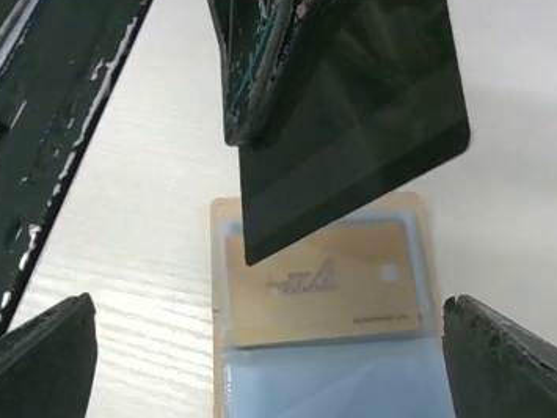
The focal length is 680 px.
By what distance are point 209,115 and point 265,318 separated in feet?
0.406

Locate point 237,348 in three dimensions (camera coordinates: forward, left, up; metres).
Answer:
(0.297, 0.018, -0.061)

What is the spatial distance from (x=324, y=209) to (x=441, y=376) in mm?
164

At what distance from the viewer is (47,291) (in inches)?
12.44

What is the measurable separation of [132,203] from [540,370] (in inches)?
10.55

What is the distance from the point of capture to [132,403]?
0.290 m

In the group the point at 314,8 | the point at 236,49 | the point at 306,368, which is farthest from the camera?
the point at 306,368

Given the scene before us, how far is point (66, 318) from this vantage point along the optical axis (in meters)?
0.127

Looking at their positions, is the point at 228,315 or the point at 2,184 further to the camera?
the point at 2,184

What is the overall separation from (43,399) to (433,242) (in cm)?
24.9

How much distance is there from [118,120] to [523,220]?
0.217 m

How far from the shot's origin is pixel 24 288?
32.0 centimetres

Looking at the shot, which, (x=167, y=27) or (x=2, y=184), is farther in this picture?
(x=167, y=27)

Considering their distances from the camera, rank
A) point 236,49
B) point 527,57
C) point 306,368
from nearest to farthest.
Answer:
point 236,49
point 306,368
point 527,57

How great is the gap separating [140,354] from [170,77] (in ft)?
0.526

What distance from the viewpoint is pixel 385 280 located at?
1.033 feet

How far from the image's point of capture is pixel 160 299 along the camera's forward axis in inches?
12.39

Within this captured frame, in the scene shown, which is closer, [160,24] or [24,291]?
[24,291]

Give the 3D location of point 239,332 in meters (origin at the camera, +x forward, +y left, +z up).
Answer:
(0.300, 0.017, -0.055)

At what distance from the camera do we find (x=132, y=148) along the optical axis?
35.8 cm

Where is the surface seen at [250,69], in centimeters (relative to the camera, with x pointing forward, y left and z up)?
(18.3, 0.8, 3.7)

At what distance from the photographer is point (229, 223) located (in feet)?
1.078

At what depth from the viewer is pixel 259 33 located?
18.0 cm
